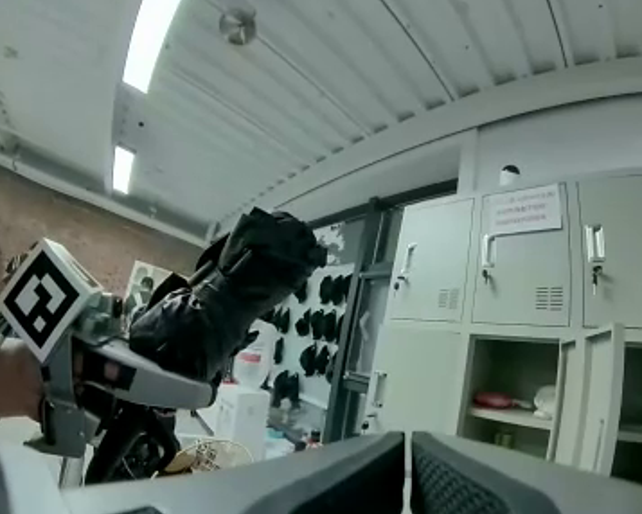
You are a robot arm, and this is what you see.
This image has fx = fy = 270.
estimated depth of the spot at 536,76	112.7 centimeters
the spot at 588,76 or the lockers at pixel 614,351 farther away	The spot at 588,76
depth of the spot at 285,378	264.4 centimeters
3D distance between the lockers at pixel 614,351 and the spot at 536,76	170.6 centimeters
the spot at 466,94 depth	149.5 centimeters
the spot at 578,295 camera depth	44.2 centimeters
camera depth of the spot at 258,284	24.4 centimeters
